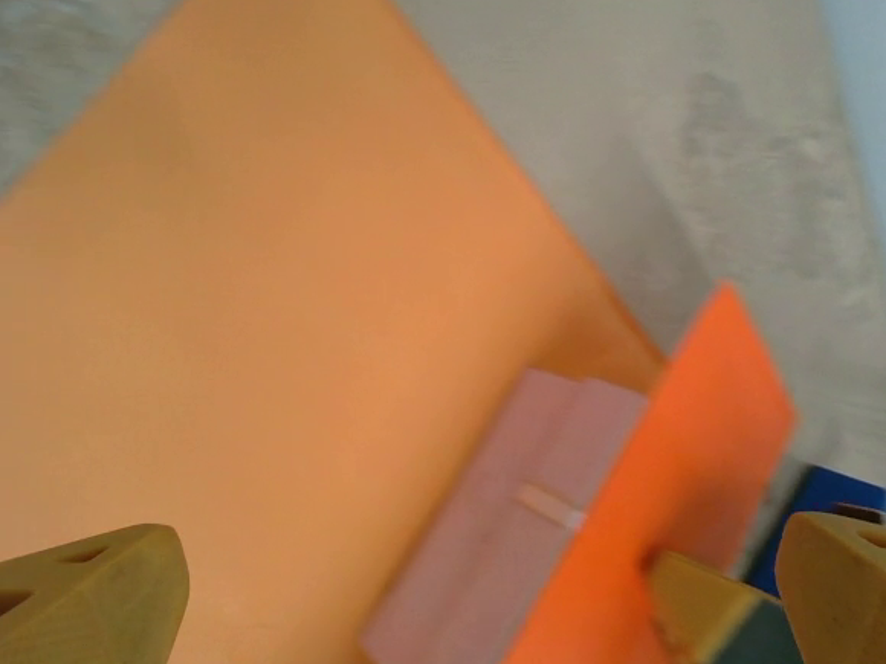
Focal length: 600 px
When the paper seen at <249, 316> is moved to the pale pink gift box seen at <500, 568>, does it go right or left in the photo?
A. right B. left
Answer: A
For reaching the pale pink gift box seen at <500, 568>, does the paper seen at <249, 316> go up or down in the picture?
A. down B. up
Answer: A
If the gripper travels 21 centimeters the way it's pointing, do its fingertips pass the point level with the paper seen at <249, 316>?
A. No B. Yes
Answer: B
